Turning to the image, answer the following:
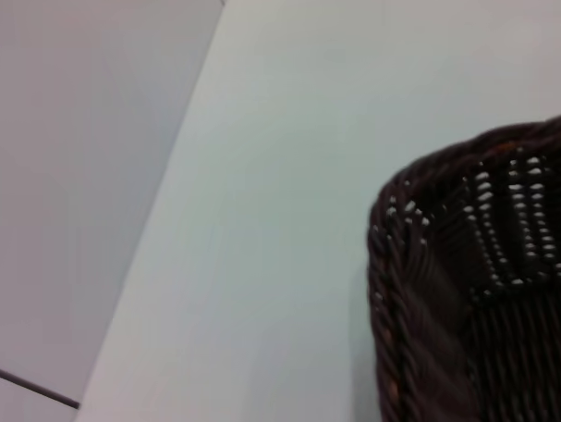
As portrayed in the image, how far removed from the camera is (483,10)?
20.00 inches

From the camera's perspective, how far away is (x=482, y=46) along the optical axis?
48.7 cm

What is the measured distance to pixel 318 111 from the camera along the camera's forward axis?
19.51 inches

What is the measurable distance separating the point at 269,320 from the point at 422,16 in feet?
1.045

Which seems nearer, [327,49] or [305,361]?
[305,361]

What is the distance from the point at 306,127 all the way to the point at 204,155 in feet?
0.308

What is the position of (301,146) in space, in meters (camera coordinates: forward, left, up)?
(0.478, -0.018, 0.055)

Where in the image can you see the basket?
(472, 285)

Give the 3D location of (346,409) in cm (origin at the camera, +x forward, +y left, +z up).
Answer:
(35.4, -4.1, -12.4)

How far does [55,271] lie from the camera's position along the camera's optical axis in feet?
1.267

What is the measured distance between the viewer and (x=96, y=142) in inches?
16.94

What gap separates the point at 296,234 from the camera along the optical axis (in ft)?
1.417

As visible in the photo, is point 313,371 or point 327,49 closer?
point 313,371

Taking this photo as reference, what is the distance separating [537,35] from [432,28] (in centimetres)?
8.7

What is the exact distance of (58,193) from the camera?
1.293ft

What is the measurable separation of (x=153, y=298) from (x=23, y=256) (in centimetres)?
10.4

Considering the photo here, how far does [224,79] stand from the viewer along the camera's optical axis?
0.552 meters
